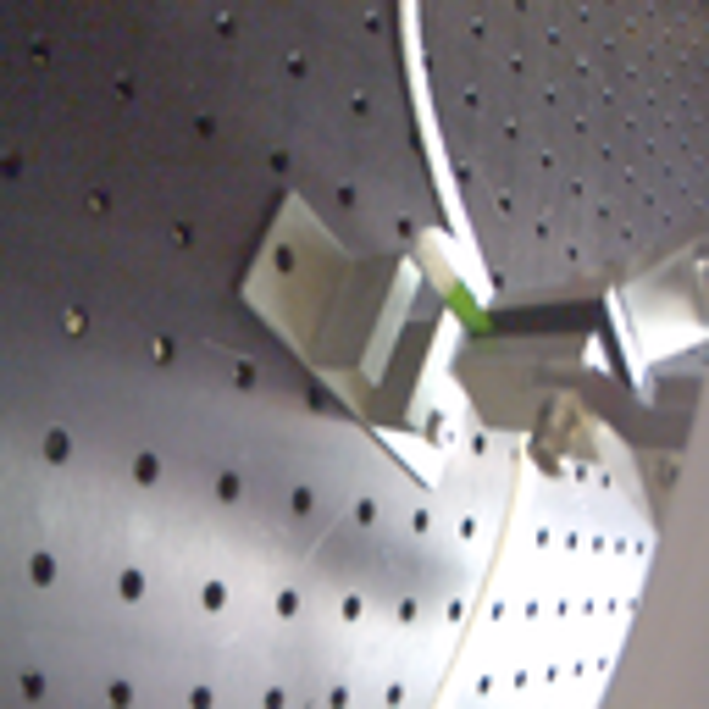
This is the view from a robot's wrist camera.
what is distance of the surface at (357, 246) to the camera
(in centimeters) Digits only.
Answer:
18.3
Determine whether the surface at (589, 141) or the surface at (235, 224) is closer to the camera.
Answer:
surface at (235, 224)
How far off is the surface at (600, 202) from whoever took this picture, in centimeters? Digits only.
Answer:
26.7
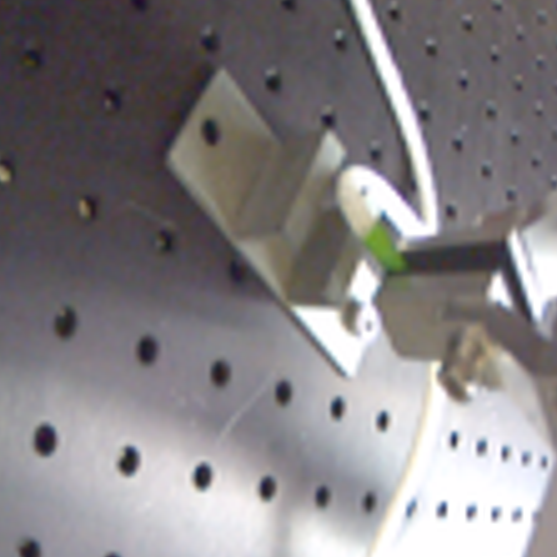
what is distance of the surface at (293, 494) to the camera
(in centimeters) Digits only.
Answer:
17.3
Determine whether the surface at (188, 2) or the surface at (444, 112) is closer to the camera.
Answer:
surface at (188, 2)
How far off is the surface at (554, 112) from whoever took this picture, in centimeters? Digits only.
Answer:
28.3
